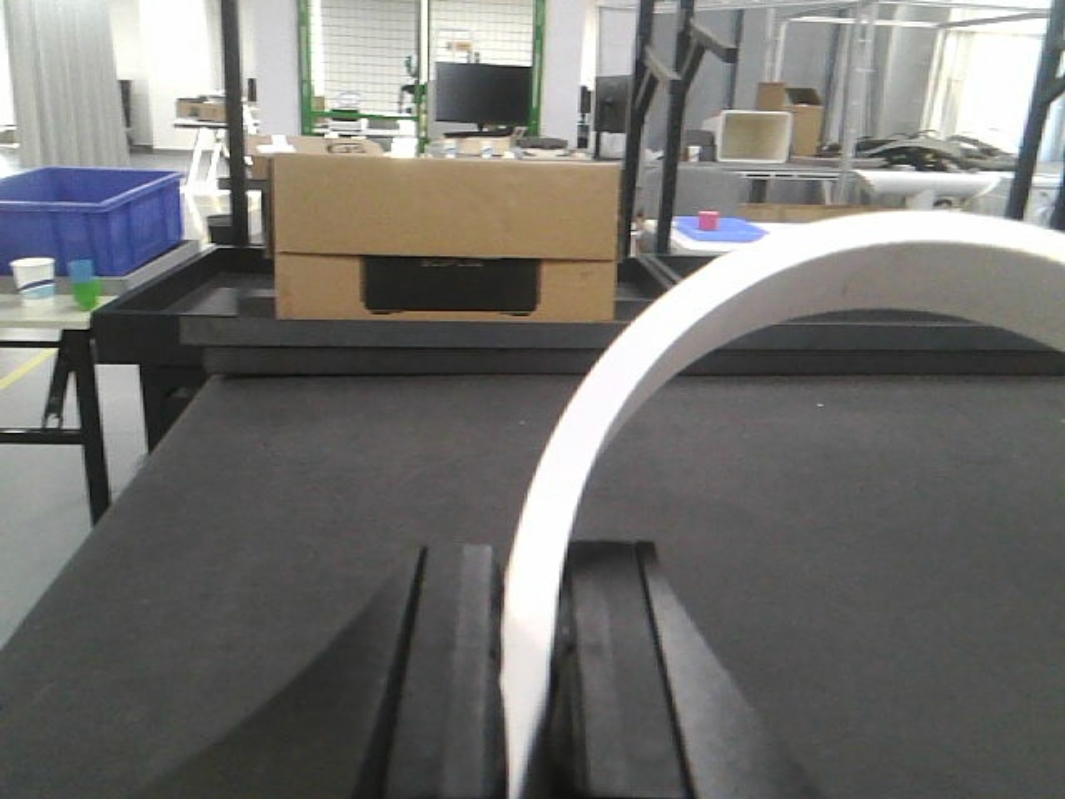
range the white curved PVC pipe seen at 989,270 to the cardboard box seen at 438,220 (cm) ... 101.0
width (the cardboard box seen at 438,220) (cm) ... 21.6
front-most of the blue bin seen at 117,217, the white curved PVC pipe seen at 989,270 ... white curved PVC pipe
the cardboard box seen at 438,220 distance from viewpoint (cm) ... 111.5
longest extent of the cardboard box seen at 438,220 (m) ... 0.458
